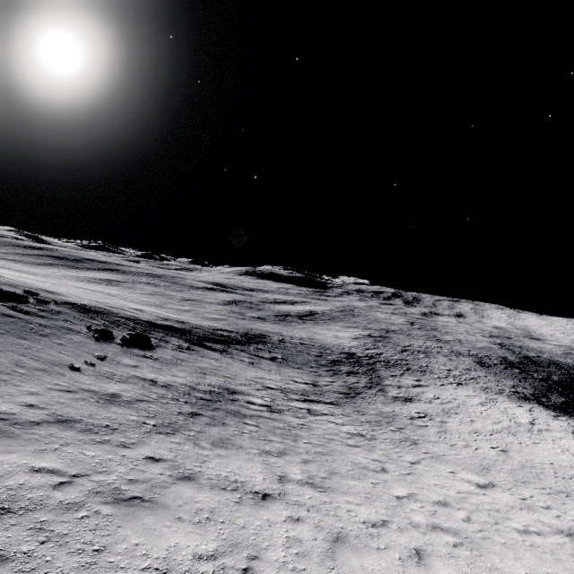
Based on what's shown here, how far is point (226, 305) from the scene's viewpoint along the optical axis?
63.8 meters

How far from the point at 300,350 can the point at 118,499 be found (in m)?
32.5

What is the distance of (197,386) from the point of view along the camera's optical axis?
17312 millimetres

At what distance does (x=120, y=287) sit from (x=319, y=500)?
2445 inches

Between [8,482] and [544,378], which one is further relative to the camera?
[544,378]

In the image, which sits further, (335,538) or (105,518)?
(335,538)

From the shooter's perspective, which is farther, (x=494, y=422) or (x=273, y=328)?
(x=273, y=328)

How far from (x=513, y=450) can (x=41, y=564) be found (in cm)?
2419

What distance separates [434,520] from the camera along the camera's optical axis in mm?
9203

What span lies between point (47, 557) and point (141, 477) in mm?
2749

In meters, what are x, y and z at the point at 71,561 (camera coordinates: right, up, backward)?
(-3.32, -4.23, -4.41)

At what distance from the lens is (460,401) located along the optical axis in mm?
28562

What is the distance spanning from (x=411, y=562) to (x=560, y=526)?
8325mm

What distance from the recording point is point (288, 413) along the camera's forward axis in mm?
17578

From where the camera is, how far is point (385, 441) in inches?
664

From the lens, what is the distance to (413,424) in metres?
21.1

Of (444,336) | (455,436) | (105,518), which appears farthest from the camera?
(444,336)

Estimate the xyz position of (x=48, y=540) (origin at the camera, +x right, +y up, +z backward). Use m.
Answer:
(-3.85, -4.10, -4.64)

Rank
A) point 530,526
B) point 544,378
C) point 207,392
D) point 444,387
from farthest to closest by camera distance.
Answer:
point 544,378, point 444,387, point 207,392, point 530,526

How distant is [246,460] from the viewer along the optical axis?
996 centimetres

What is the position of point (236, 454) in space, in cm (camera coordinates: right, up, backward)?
(-180, -595, -1020)

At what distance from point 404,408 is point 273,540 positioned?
21638 mm

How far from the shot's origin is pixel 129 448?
26.9 ft
